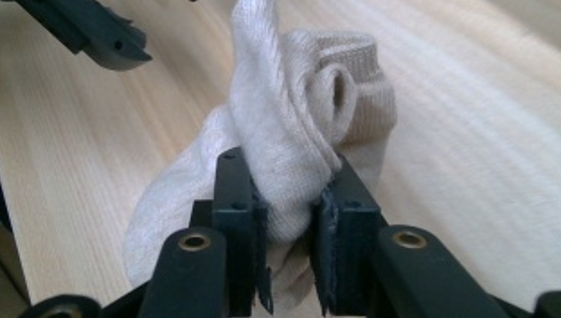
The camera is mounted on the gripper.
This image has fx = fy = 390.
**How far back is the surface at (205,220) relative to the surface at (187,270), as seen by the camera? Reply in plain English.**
By about 2.2 centimetres.

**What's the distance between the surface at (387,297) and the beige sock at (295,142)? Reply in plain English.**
About 3.3 centimetres apart.

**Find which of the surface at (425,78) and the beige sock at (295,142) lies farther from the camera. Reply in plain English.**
The farther one is the surface at (425,78).

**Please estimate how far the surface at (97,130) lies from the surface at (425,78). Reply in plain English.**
Somewhere around 15.4 centimetres.

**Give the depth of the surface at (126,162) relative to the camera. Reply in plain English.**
17.9 centimetres or so.

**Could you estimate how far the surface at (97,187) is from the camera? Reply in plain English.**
17.7 centimetres or so.

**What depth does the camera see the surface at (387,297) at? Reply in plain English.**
Looks like 7.0 centimetres.

